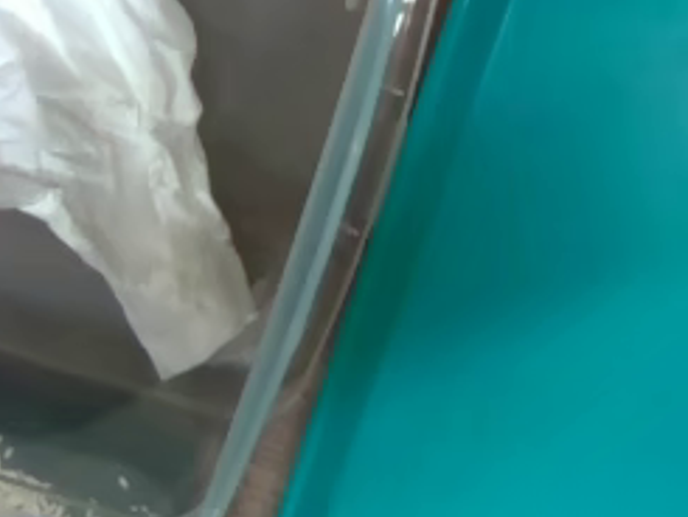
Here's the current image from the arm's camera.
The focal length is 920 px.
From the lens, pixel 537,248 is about 29.4 centimeters away.
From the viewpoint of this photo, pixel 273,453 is 32.5 centimeters away.
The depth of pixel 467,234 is 29.6 centimeters.
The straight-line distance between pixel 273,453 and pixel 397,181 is 10.6 centimeters.
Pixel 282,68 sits 29.3 centimeters from the camera.
